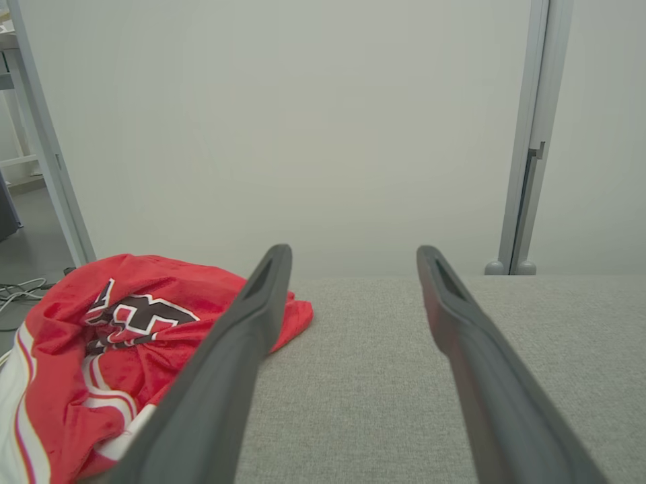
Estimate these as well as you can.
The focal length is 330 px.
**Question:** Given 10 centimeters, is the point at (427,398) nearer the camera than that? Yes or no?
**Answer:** No

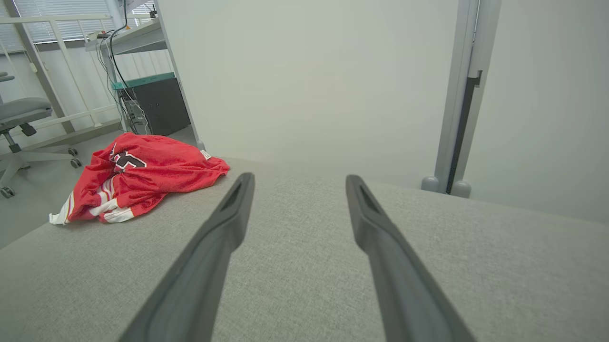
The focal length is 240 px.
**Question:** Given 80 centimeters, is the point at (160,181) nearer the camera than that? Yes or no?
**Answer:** Yes

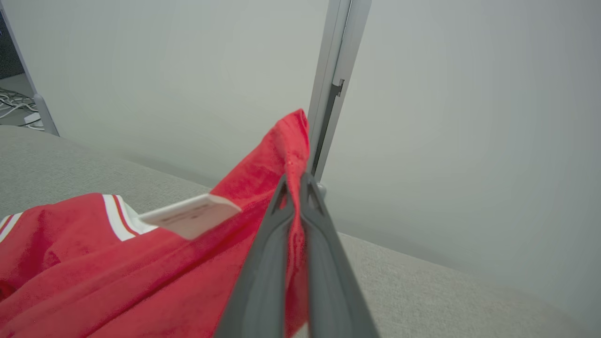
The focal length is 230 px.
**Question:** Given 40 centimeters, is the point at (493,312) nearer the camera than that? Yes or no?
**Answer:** Yes

